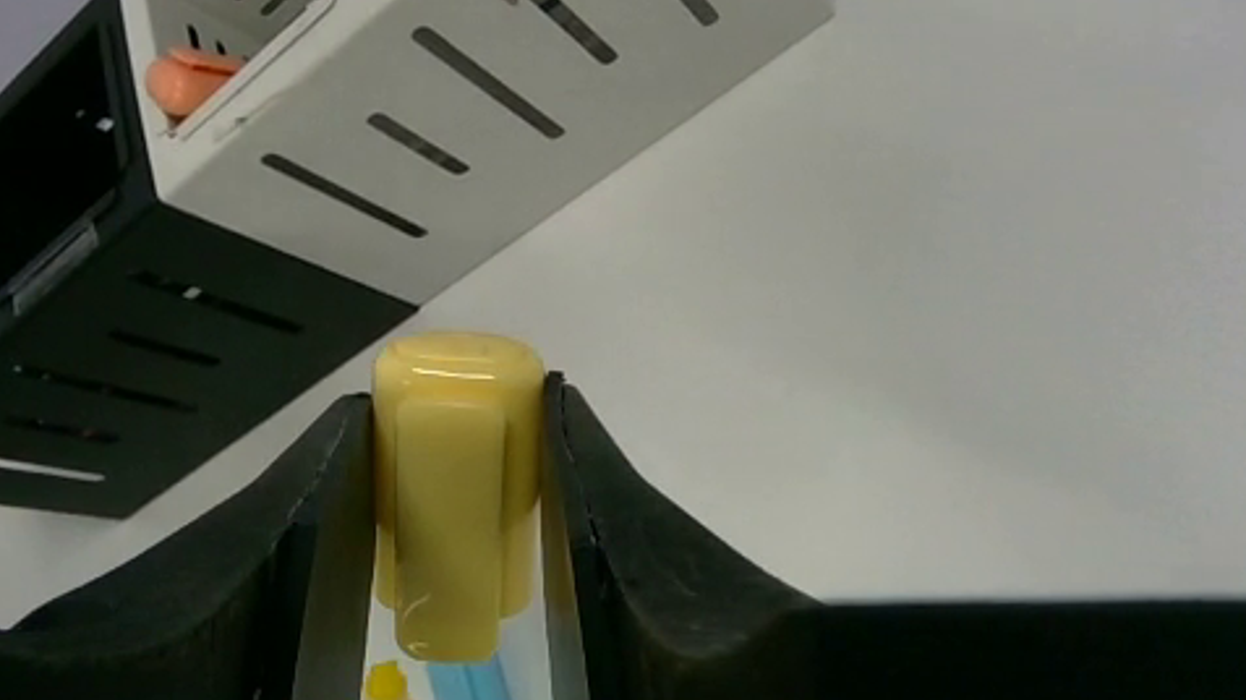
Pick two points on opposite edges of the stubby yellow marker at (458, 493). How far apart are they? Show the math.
Physical span ≈ 4.8 cm
Opposite edges: (458, 335), (458, 659)
Apparent span = 659 - 335 = 324 px
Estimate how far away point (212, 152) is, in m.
0.303
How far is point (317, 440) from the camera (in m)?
0.124
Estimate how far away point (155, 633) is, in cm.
6.5
